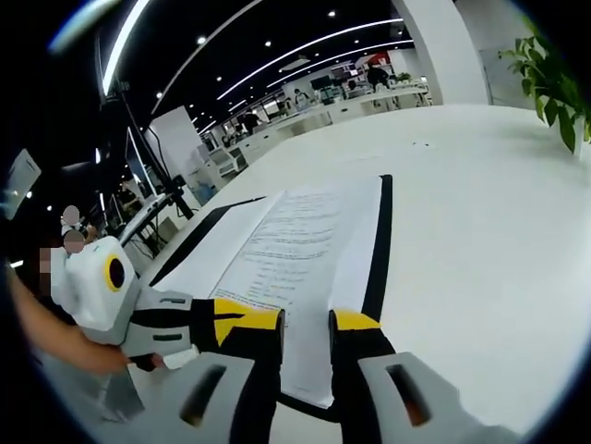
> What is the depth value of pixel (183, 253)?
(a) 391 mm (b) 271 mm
(a)
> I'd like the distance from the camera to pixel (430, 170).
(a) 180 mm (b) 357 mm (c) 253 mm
(c)
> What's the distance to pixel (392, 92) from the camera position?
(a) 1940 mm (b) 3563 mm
(a)
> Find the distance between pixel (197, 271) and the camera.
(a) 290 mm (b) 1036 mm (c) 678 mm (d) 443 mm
(a)
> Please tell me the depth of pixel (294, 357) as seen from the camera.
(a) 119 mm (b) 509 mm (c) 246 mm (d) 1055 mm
(a)
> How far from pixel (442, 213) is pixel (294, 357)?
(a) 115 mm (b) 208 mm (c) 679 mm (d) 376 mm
(b)
